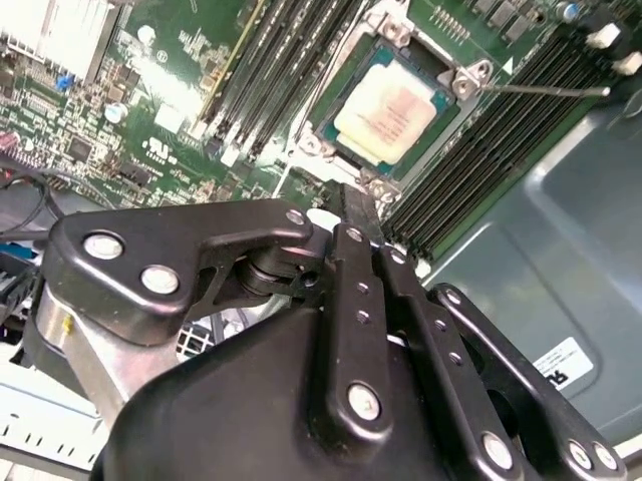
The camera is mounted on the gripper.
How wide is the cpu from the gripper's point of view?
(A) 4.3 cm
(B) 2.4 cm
A
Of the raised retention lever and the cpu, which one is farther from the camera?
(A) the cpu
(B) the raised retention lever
A
